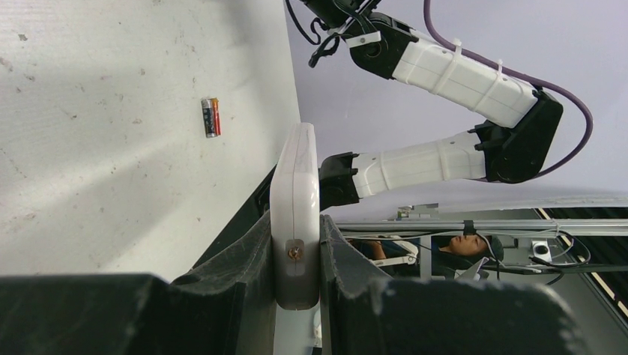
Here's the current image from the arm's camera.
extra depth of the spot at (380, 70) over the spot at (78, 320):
14.6 inches.
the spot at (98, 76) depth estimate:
9.2 inches.
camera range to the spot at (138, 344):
1.2 inches.
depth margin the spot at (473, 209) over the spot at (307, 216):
29.6 inches.
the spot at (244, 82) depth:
18.8 inches.
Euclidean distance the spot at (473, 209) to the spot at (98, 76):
34.1 inches.
